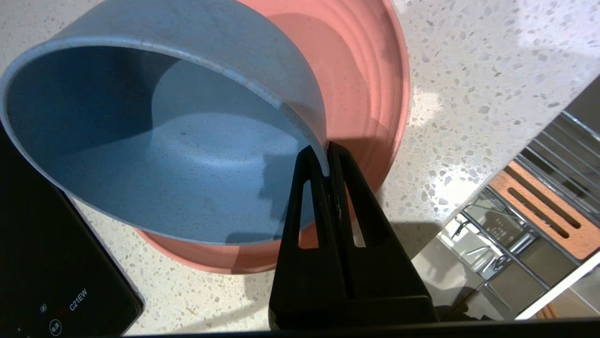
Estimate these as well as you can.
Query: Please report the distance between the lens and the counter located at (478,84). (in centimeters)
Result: 16.2 cm from the camera.
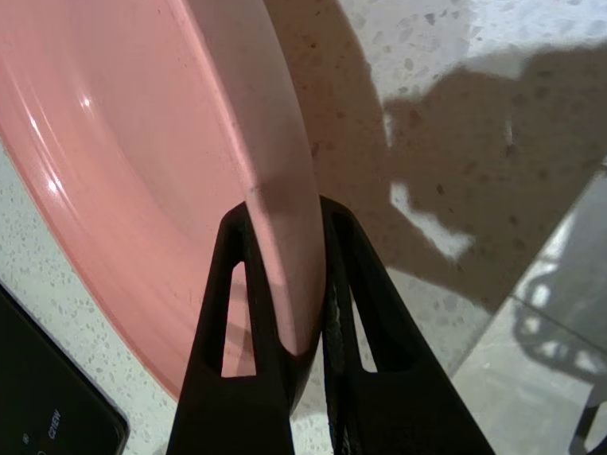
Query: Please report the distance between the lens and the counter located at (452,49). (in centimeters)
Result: 14.6 cm from the camera.
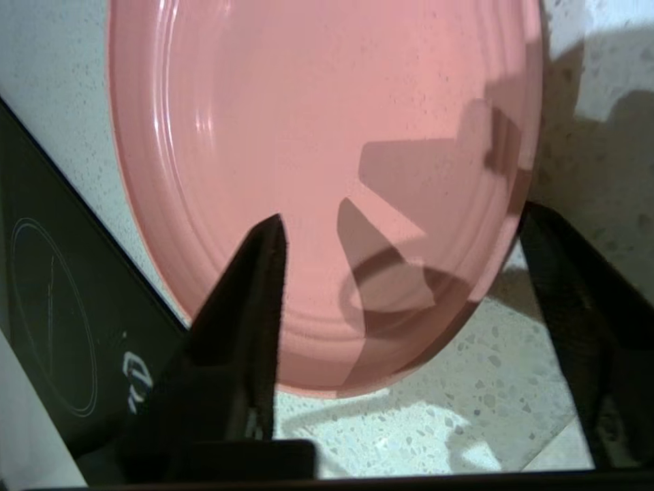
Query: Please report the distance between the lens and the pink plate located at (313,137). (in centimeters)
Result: 16.6 cm from the camera.
